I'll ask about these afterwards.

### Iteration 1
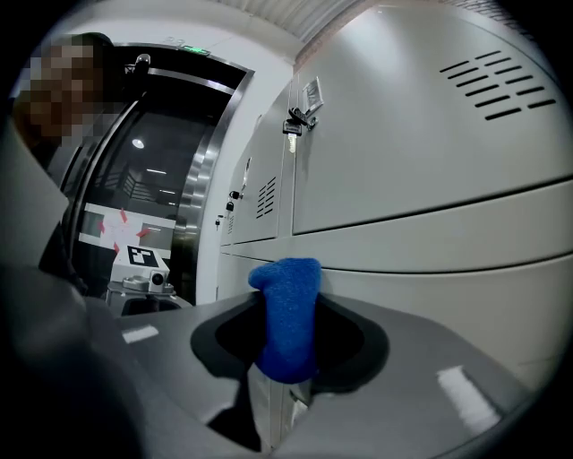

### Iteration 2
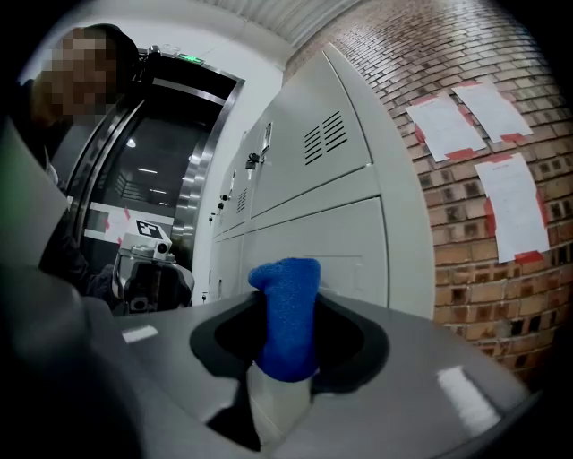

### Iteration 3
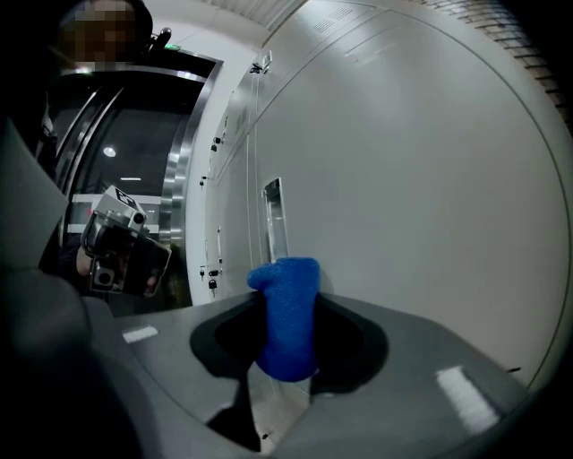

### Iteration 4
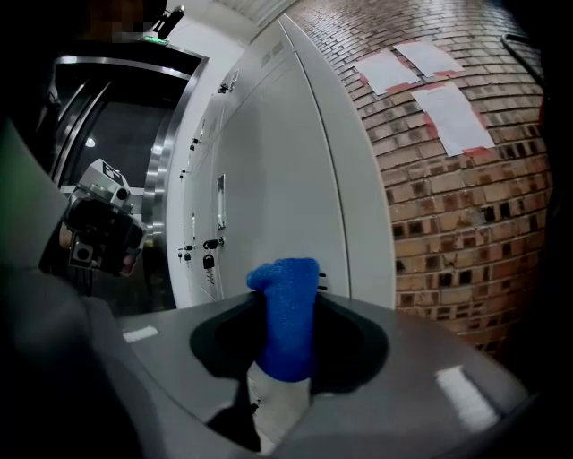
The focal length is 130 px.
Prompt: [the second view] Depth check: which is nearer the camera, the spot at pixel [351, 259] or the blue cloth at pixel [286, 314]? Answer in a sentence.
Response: The blue cloth at pixel [286, 314] is closer.

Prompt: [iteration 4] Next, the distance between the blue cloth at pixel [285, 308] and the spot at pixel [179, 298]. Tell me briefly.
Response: About 901 millimeters, straight-line.

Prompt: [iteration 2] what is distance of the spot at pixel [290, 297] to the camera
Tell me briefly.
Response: Looks like 89 millimeters.

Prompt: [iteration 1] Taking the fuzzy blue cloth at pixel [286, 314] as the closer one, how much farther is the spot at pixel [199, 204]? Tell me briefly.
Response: Just about 563 millimeters.

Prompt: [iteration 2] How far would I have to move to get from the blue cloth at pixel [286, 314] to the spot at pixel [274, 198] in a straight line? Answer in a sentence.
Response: My estimate is 185 millimeters.

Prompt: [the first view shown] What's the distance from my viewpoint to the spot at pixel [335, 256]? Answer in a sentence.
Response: The camera is 99 millimeters from the spot at pixel [335, 256].

